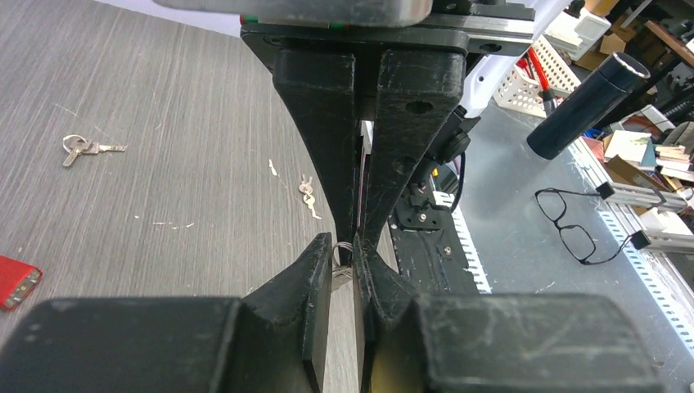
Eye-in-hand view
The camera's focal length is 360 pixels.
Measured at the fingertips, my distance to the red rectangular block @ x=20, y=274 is 28.7 cm.
